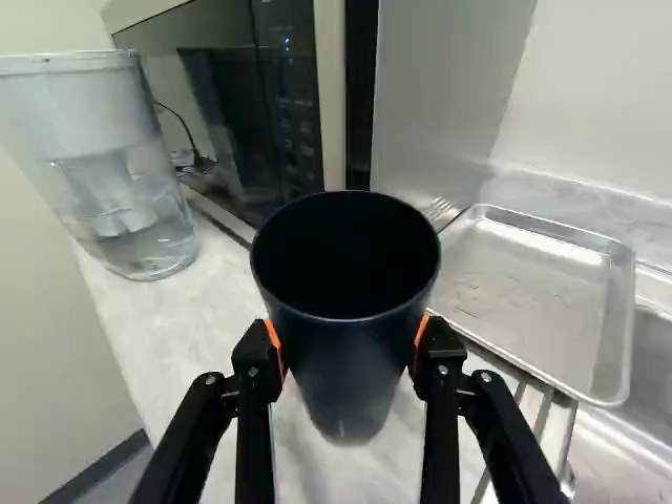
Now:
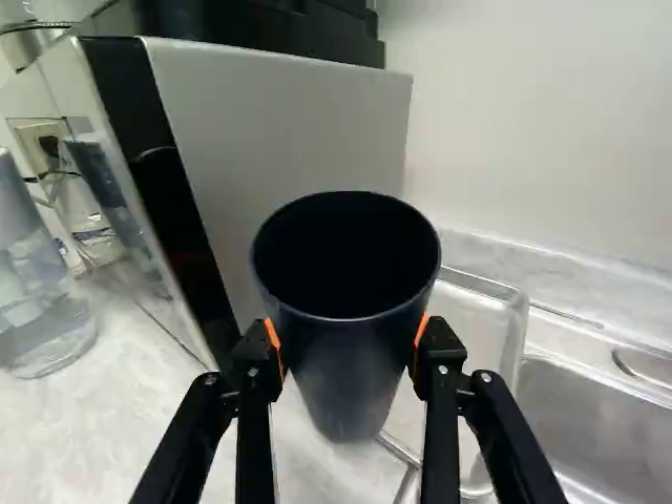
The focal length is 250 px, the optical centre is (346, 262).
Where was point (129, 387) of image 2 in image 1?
[235, 294]
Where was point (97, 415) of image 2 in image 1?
[210, 313]
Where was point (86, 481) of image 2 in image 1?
[210, 364]
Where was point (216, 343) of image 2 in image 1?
hidden
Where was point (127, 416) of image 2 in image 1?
[239, 316]
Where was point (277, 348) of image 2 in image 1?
on the gripper
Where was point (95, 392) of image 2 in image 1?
[204, 295]
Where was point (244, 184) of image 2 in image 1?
[406, 62]
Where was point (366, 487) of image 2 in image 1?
hidden
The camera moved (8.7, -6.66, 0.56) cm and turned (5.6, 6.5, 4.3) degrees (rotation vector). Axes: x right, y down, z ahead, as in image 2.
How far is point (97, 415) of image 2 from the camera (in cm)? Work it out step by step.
In image 1: (210, 313)
Lens distortion: too large to triangulate
Depth by eye ~ 26.8 cm
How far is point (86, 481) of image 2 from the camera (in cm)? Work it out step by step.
In image 1: (210, 364)
Lens distortion: too large to triangulate
Depth by eye ~ 21.6 cm
